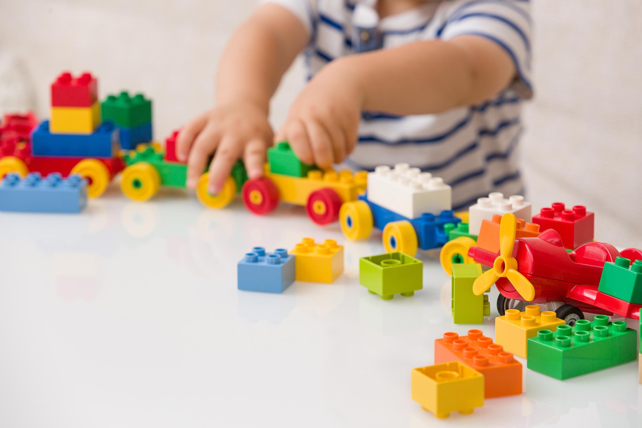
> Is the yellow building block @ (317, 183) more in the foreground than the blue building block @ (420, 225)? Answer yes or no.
no
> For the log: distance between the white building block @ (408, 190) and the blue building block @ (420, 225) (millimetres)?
31 mm
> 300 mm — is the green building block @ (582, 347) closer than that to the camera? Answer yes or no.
no
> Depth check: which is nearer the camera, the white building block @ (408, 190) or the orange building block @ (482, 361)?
the orange building block
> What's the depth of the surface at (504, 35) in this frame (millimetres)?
1140 mm
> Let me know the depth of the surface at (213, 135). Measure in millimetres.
975 mm
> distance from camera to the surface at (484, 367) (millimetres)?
586 mm
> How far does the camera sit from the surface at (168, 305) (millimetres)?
711 mm
